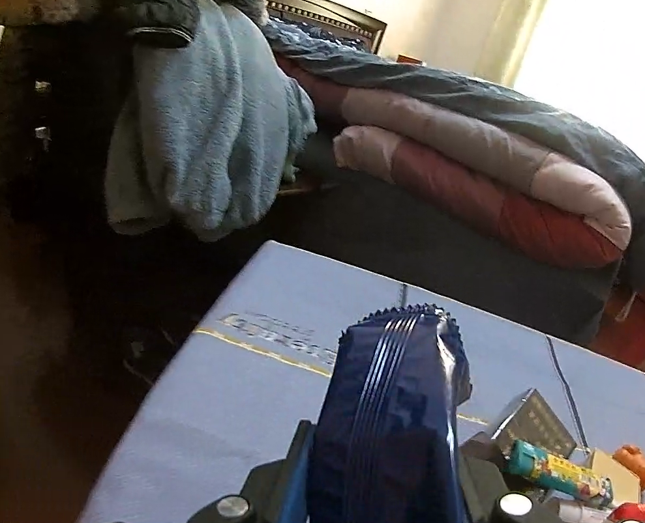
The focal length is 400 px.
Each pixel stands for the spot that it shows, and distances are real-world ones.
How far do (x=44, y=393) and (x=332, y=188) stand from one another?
0.77 m

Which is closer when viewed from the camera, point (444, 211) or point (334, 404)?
point (334, 404)

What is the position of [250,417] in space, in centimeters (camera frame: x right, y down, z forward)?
(-4.2, 8.5, 20.9)

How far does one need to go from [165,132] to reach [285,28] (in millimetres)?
676

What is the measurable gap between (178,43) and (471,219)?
50.2 cm

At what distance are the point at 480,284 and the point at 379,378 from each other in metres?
0.57

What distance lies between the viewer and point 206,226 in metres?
0.51

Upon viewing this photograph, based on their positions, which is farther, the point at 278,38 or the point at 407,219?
the point at 278,38

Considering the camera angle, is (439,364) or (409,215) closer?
(439,364)

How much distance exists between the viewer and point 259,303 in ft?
1.00

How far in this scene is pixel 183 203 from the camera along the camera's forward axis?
482 millimetres

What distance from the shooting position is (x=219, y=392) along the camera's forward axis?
0.22 m

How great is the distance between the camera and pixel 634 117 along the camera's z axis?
7.052 feet

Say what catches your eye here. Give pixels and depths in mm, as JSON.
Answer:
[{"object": "bench", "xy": [218, 404], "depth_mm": 212}, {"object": "dark blue wrapper", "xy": [391, 482], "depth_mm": 78}]

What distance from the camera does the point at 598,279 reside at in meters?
0.52

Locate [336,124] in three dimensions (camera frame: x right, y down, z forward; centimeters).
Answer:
(2.3, -28.4, 79.6)

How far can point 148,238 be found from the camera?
616mm

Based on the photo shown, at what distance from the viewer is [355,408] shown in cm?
9.5
